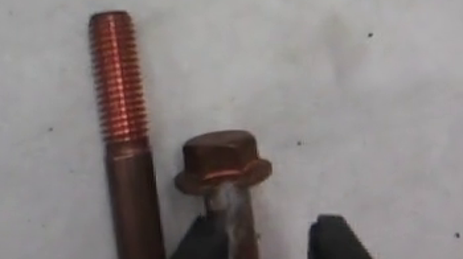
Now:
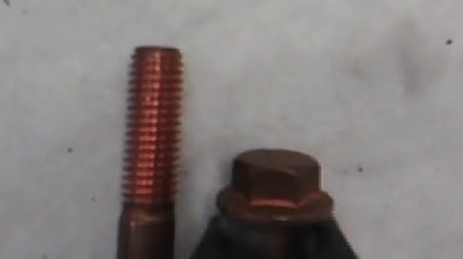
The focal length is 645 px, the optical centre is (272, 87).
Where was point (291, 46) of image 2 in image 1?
[238, 40]
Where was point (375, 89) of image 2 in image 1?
[309, 75]
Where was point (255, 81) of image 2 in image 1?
[208, 69]
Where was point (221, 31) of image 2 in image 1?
[178, 27]
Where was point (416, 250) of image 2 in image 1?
[348, 211]
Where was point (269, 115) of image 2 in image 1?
[220, 98]
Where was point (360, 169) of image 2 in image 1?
[299, 143]
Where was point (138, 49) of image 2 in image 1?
moved
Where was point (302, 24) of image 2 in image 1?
[246, 21]
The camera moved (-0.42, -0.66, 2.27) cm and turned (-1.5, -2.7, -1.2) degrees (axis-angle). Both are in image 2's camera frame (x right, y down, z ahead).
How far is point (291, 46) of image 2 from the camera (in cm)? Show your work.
In image 1: (238, 40)
Lens distortion: small
With the camera's turn undone = (238, 40) rotated by (1.5, 2.7, 1.2) degrees = (270, 23)
Parallax in y = 23 - 46 = -23 px
Pixels from centre = 23 - 87 = -64 px
Depth = (focal length × move down - pixels from centre × move ahead) / parallax = (645 × (-0.66) - (-64) × 2.27) / (-23) = (-425.7 - (-145.28)) / (-23) = -280.42 / (-23) = 12.2 cm
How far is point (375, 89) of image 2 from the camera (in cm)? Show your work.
In image 1: (309, 75)
Lens distortion: small
With the camera's turn undone = (309, 75) rotated by (1.5, 2.7, 1.2) degrees = (340, 59)
Parallax in x = 340 - 375 = -35 px
Pixels from centre = 340 - 272 = 68 px
Depth = (focal length × move right - pixels from centre × move ahead) / parallax = (645 × (-0.42) - 68 × 2.27) / (-35) = (-270.9 - 154.36) / (-35) = -425.26 / (-35) = 12.2 cm
